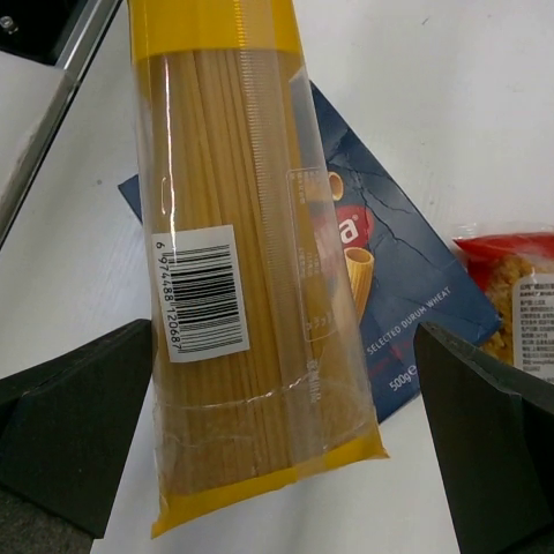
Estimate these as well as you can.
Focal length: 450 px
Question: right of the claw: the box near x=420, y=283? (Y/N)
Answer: Y

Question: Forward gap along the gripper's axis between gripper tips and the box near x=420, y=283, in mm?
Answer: ~84 mm

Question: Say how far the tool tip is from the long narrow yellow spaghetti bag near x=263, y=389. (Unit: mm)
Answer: ~22 mm

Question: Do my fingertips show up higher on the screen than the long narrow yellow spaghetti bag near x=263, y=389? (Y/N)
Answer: Y

